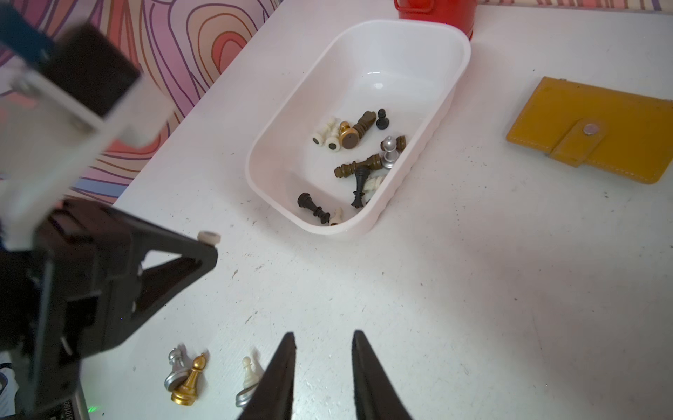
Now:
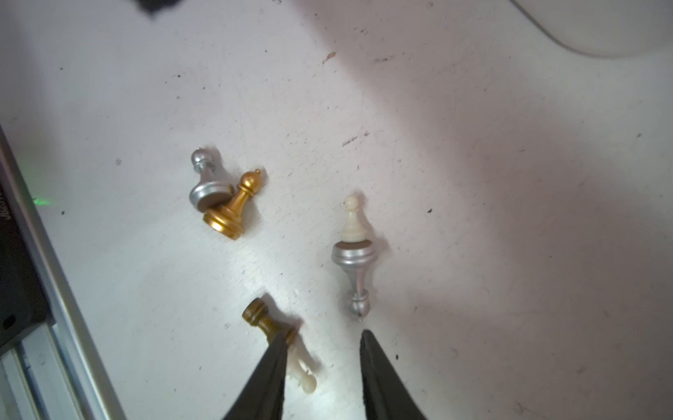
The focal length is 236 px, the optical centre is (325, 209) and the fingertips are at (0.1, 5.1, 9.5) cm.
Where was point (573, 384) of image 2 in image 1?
out of view
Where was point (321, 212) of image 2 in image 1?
[238, 369]
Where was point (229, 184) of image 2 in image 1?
[187, 369]
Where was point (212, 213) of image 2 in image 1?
[174, 393]
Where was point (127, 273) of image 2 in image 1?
out of view
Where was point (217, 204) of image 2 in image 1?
[178, 386]
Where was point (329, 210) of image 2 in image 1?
[241, 367]
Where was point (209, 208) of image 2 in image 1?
[174, 389]
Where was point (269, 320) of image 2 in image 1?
out of view
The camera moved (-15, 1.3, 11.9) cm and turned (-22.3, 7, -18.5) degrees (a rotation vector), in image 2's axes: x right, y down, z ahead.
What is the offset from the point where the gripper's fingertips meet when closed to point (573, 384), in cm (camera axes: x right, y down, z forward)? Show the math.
In image 1: out of view, so can't triangulate
Depth ≈ 12.1 cm
Right of the camera ≈ 12.8 cm
Down from the camera ≈ 8.4 cm
From the fingertips = (right, down, depth) - fingertips = (12.8, 8.4, 12.1) - (0.1, 5.1, 9.5) = (12.7, 3.3, 2.6) cm
Would closing now pinch that exact spot? no
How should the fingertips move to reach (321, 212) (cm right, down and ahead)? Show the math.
In image 1: (238, 369)
Lens distortion: small
Without the rotation = (238, 369) rotated by (22.3, -7, 18.5) degrees = (189, 230)
Disparity in x = 189 - 321 = -132 px
Pixels from centre = 189 - 325 = -136 px
Depth = (focal length × move right - pixels from centre × move ahead) / disparity = (236 × (-15) - (-136) × 11.9) / (-132) = (-3540 - (-1618.4)) / (-132) = -1921.6 / (-132) = 14.6 cm
Right of the camera = (x - centre x) × depth / focal length = (321 - 325) × 14.6 / 236 = -0.2 cm
Down from the camera = (y - centre y) × depth / focal length = (212 - 209) × 14.6 / 236 = 0.2 cm
From the fingertips = (right, down, depth) - fingertips = (-0.2, 0.2, 14.6) - (0.1, 5.1, 9.5) = (-0.3, -4.9, 5.1) cm
Would closing now pinch that exact spot? no
